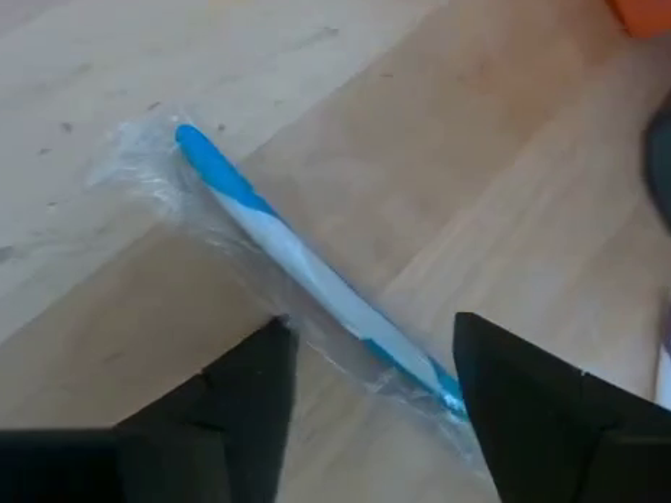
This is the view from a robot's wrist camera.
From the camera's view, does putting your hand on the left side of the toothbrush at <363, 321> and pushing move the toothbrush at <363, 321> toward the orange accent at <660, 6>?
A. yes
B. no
A

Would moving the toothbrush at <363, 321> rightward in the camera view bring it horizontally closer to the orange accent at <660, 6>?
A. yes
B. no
A

